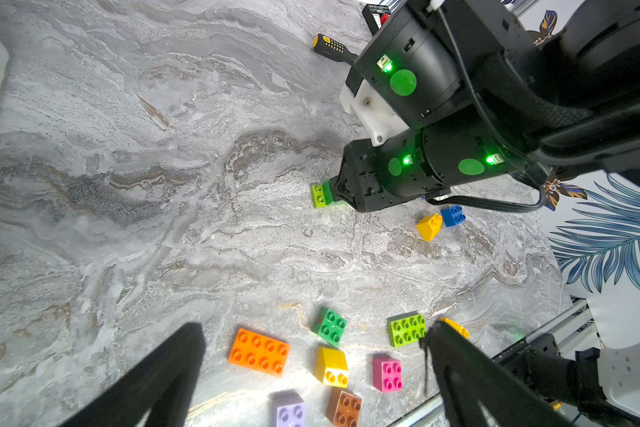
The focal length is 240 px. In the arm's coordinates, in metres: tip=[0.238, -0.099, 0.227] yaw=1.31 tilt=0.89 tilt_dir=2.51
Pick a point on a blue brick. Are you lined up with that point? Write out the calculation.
Blue brick: at (452, 216)
Going straight down, the gripper lands at: (239, 306)
Gap right in the image ≈ 0.359 m
Gap up in the image ≈ 0.137 m
Image right, in the arm's axes = (cos(yaw), sin(yaw)) = (cos(1.31), sin(1.31)) = (0.258, 0.966)
Image up, in the arm's axes = (-sin(yaw), cos(yaw)) = (-0.966, 0.258)
Move = gap right · image right + gap up · image up = 0.359 · (0.258, 0.966) + 0.137 · (-0.966, 0.258) = (-0.040, 0.382) m
Target = tip + move = (0.238, -0.099) + (-0.040, 0.382) = (0.198, 0.283) m
Length of the move = √((-0.040)² + 0.382²) = 0.384 m
Lined up (within 0.02 m)? 0.384 ≥ 0.02, so no
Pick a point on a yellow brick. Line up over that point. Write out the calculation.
Yellow brick: at (428, 227)
Going straight down, the gripper lands at: (239, 306)
Gap right in the image ≈ 0.294 m
Gap up in the image ≈ 0.112 m
Image right, in the arm's axes = (cos(yaw), sin(yaw)) = (cos(1.31), sin(1.31)) = (0.258, 0.966)
Image up, in the arm's axes = (-sin(yaw), cos(yaw)) = (-0.966, 0.258)
Move = gap right · image right + gap up · image up = 0.294 · (0.258, 0.966) + 0.112 · (-0.966, 0.258) = (-0.032, 0.313) m
Target = tip + move = (0.238, -0.099) + (-0.032, 0.313) = (0.206, 0.214) m
Length of the move = √((-0.032)² + 0.313²) = 0.315 m
Lined up before the move (within 0.02 m)? 0.315 ≥ 0.02, so no
